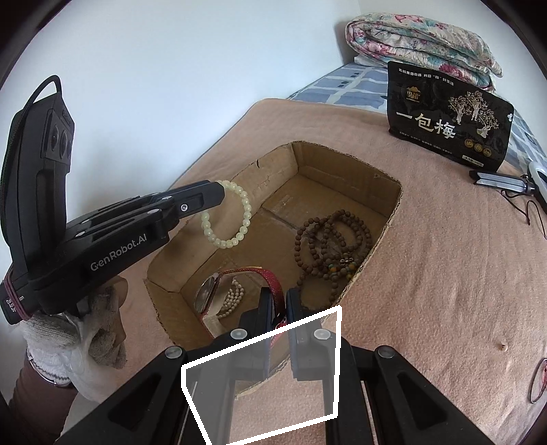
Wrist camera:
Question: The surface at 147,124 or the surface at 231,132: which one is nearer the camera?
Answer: The surface at 147,124, it seems.

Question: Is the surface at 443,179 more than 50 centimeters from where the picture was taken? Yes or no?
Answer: no

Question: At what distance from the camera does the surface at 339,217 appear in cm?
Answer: Close to 24.0 centimeters.

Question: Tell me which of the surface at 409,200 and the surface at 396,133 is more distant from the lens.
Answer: the surface at 396,133

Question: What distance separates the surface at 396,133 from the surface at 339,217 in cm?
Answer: Approximately 24.9 centimeters.

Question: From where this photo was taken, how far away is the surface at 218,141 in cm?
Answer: Roughly 43.5 centimeters from the viewpoint.

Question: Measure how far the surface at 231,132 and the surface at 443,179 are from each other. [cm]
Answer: roughly 44.8 centimeters

